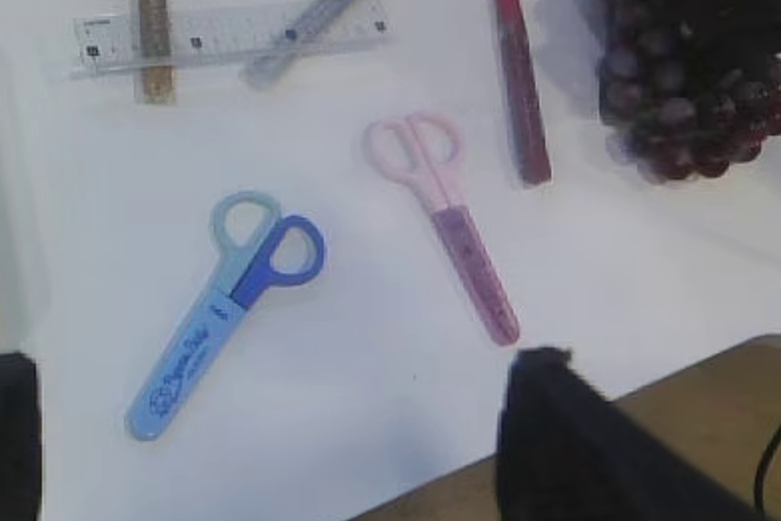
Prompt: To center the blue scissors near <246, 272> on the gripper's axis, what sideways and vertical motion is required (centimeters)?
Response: left by 0.8 centimeters, then down by 12.5 centimeters

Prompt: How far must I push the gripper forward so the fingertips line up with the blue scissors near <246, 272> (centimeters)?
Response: 27.8 centimeters

